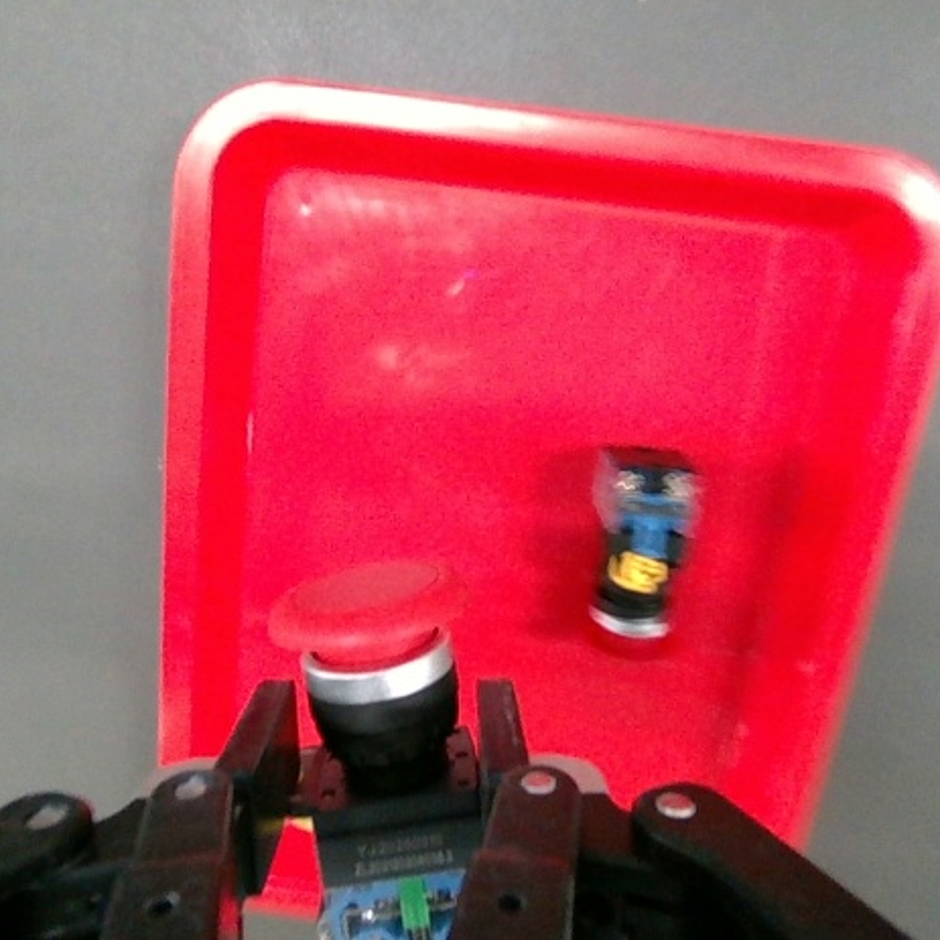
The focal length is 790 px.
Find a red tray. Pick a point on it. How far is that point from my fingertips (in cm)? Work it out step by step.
Where the fingertips would meet: at (387, 759), depth ≈ 16.4 cm
Red tray: at (441, 299), depth ≈ 29.7 cm
Forward = object depth - fingertip depth = 29.7 - 16.4 = 13.3 cm
Right of the fingertips ≈ 1.2 cm
Down from the fingertips ≈ -12.3 cm
Straight-line distance = √(forward² + right² + down²) = √(13.3² + 1.2² + (-12.3)²) = 18.2 cm
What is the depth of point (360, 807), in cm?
14.7
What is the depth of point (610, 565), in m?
0.285
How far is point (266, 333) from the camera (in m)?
0.304
